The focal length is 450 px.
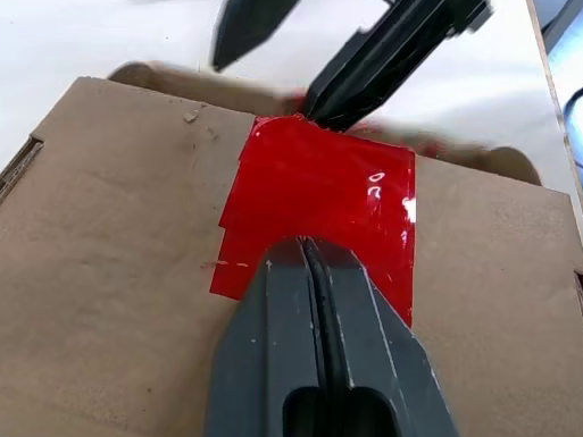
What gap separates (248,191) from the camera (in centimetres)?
11.6

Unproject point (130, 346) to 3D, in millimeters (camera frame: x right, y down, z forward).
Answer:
(-33, 26, 89)

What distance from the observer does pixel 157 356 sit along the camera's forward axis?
0.088 metres

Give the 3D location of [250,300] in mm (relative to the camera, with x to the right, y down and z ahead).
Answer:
(-7, 14, 78)

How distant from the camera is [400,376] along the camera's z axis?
0.199 feet

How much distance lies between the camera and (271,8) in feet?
0.501

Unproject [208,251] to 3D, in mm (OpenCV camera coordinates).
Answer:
(-19, 8, 105)

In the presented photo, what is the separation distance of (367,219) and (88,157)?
7.4cm

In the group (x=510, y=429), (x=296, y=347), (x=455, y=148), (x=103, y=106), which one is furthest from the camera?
(x=455, y=148)

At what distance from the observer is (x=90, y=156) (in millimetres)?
116

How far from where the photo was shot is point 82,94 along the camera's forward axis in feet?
0.427

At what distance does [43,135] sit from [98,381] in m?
0.070

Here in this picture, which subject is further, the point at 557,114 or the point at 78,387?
the point at 557,114

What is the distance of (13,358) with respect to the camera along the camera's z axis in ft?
0.272

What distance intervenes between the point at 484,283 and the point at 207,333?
68 mm

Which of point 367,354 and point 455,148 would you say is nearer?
point 367,354

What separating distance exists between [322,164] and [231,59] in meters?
0.063

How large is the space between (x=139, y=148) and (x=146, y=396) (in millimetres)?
66

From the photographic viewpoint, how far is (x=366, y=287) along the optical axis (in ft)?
0.251

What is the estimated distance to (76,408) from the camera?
8.0cm

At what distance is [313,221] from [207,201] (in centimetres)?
2.7

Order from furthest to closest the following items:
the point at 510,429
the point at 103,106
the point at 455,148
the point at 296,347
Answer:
the point at 455,148 > the point at 103,106 > the point at 510,429 > the point at 296,347

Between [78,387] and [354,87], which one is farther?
[354,87]
